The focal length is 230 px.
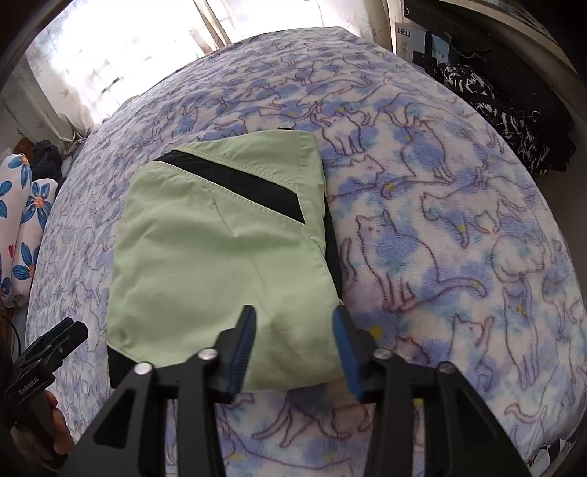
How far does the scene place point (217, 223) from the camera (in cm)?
21.7

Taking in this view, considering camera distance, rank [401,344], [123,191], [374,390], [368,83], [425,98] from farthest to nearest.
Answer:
[123,191] > [368,83] > [425,98] > [401,344] > [374,390]

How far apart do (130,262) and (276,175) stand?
0.641ft

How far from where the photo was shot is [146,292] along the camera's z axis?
188 mm

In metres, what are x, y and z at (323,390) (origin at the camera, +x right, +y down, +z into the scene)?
(0.024, 0.115, 0.161)

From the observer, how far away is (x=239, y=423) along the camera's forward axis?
0.526 ft

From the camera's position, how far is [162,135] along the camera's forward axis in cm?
41.0

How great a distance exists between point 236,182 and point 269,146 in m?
0.06

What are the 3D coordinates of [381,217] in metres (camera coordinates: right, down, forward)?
(0.088, -0.035, 0.212)

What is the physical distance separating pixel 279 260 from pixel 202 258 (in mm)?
77

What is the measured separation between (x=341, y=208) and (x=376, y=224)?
0.04 metres

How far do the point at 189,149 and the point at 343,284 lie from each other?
27.3 centimetres

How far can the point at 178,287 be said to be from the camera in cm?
19.2

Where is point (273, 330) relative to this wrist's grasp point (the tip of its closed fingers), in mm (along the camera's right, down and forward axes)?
(-16, 17, 20)

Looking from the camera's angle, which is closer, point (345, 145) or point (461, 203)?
point (461, 203)

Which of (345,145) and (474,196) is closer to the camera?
(474,196)

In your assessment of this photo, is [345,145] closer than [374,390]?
No

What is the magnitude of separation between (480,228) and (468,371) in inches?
5.78

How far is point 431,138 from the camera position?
0.23 m

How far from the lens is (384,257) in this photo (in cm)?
19.5

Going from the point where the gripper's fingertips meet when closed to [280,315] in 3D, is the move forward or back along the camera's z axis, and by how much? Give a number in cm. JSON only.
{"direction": "forward", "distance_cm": 2.5}

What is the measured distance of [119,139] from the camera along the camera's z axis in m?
0.50

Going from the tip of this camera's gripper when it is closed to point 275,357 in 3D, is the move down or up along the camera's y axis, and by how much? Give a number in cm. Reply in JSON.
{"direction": "down", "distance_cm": 3.6}

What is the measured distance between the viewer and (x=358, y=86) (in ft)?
0.99

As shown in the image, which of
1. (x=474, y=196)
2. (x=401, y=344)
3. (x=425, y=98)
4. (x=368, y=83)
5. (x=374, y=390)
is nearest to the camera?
(x=374, y=390)

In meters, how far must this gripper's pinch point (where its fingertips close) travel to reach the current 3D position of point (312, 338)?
0.03

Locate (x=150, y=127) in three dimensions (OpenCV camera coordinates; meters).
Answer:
(-0.386, -0.338, 0.443)
